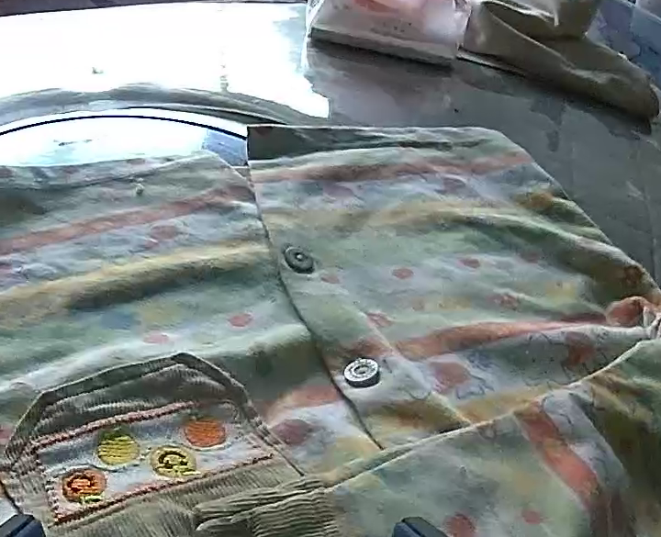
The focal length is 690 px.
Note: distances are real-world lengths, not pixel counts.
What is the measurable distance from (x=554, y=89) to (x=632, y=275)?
11.91 inches

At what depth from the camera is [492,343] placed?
261 mm

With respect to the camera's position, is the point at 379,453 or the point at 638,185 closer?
the point at 379,453

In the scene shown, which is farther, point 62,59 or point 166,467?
point 62,59

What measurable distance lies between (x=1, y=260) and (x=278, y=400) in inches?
5.18

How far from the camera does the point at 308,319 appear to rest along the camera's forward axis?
0.839 feet

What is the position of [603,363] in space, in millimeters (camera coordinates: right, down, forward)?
(114, 35, 265)

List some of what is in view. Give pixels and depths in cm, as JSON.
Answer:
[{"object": "cream crumpled cloth", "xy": [547, 27], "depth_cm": 59.6}, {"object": "pink-and-white plastic-wrapped packet", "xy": [383, 5], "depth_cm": 52.2}]

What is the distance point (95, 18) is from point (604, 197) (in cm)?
41.4

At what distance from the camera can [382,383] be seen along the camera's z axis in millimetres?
230

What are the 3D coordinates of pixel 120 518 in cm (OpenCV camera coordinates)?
(-5.5, 6.6, 16.6)

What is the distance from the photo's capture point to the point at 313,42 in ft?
1.74

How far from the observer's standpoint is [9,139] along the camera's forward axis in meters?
0.34

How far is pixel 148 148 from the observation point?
0.35 meters

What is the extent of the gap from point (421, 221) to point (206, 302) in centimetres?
12.1

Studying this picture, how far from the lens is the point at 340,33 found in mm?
522

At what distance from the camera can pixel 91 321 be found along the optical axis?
24.0 centimetres

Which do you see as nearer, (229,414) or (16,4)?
(229,414)
